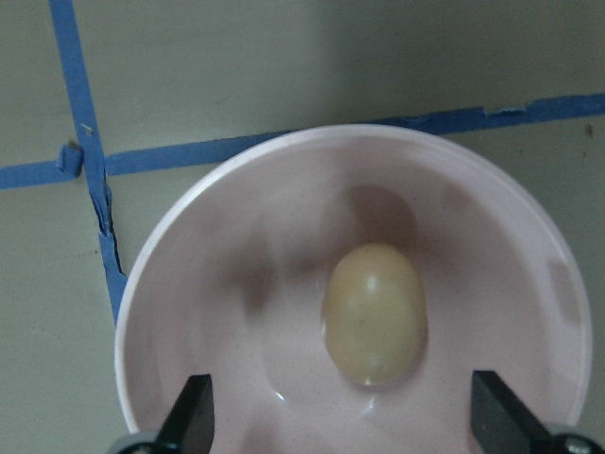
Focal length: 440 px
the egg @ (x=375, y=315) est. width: 4.1 centimetres.
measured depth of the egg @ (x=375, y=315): 16.8 centimetres.
